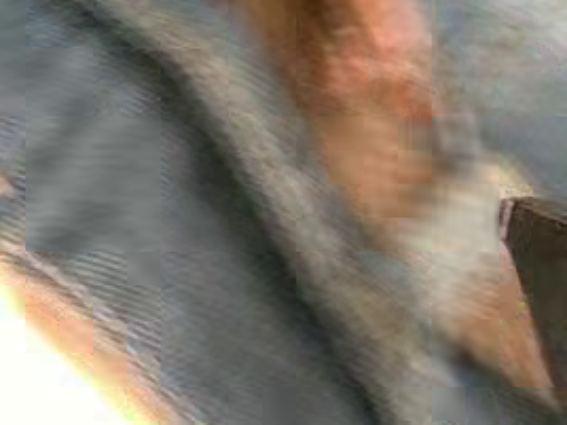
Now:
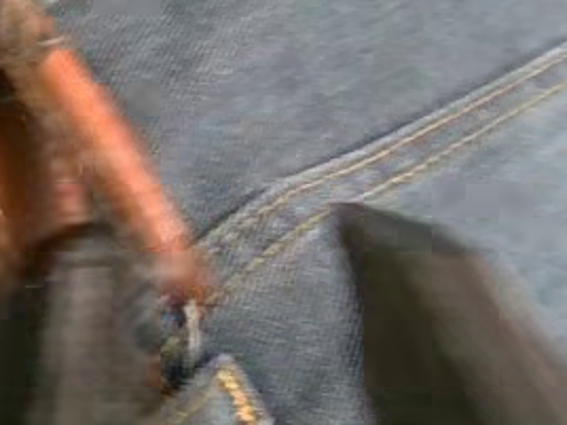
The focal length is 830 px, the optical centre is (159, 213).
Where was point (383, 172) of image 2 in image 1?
out of view
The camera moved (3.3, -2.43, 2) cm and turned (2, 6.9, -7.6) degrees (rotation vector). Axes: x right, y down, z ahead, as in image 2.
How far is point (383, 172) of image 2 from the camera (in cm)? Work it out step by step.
Match in image 1: out of view, so can't triangulate
Estimated depth ≈ 16.6 cm
